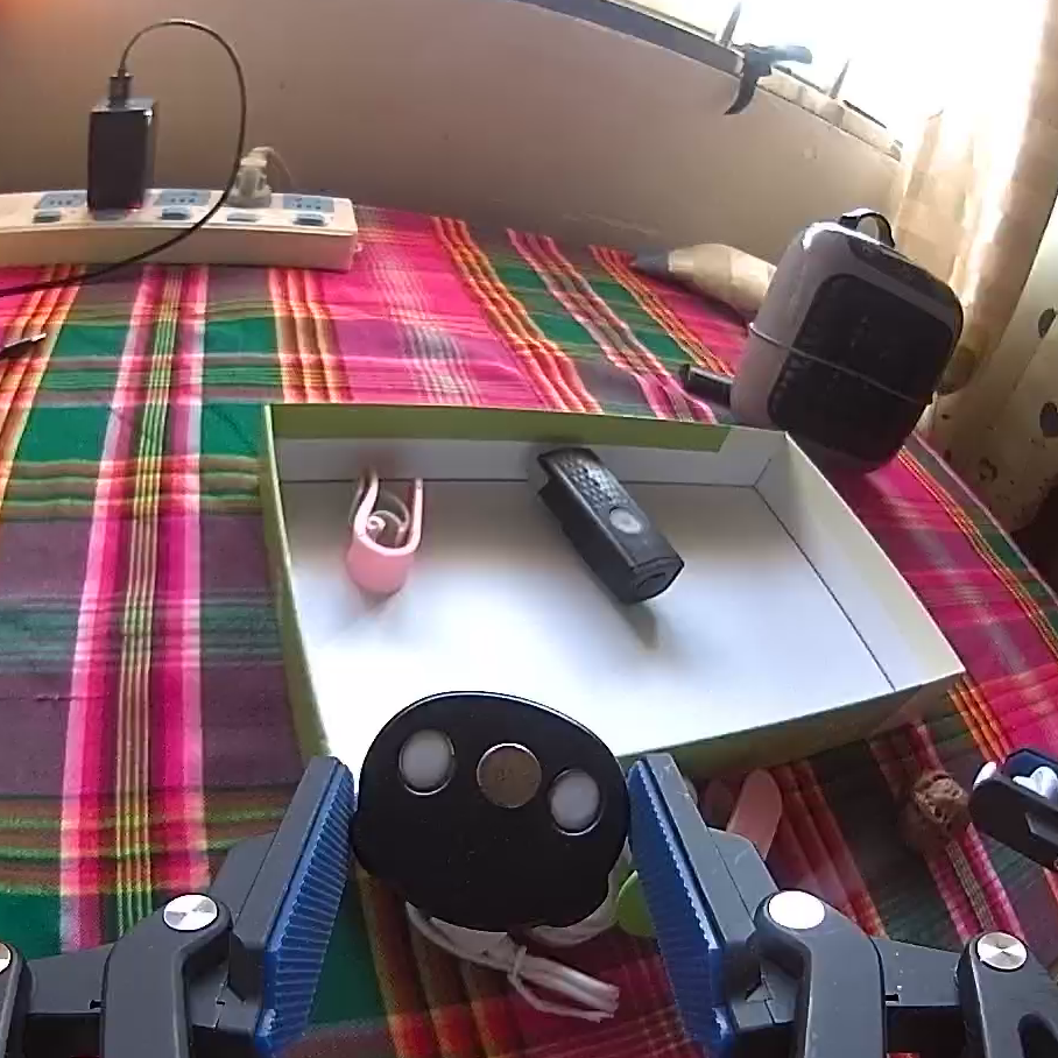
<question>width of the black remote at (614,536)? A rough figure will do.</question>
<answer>About 3 cm.</answer>
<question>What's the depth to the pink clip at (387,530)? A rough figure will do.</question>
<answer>About 24 cm.</answer>
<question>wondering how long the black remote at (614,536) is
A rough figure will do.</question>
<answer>About 7 cm.</answer>
